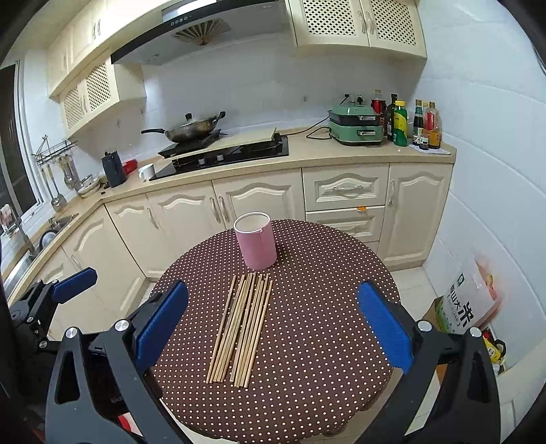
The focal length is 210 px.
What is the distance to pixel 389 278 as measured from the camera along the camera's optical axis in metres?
0.391

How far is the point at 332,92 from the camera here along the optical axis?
43.94 inches

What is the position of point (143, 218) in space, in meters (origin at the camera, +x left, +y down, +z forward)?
(0.752, -0.025, 1.058)

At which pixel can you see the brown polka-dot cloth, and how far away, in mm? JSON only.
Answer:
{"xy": [324, 324], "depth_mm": 338}

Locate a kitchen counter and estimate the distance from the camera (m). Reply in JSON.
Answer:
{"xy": [306, 150], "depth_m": 0.936}

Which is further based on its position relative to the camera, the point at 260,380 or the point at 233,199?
the point at 233,199

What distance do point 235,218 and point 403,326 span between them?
0.985 meters

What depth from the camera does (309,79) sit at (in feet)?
3.568

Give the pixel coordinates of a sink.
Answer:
(20, 269)

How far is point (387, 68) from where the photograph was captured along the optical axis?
951 mm

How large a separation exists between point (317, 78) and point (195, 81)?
803 millimetres

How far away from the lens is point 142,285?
4.313 ft

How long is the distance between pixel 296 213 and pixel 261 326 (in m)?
0.691

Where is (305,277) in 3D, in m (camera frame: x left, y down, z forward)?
(-0.071, 0.119, 0.440)

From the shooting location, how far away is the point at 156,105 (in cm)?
118.9

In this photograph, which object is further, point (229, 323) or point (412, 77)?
point (412, 77)

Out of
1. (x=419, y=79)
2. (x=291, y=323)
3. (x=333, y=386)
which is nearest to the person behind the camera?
(x=333, y=386)

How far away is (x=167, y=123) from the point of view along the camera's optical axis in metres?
1.274

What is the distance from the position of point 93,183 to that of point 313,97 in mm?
1713

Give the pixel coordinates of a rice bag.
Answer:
(467, 304)

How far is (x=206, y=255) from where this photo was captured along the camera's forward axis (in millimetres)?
551

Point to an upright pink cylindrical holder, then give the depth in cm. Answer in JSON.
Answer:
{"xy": [256, 241], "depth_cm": 43.5}
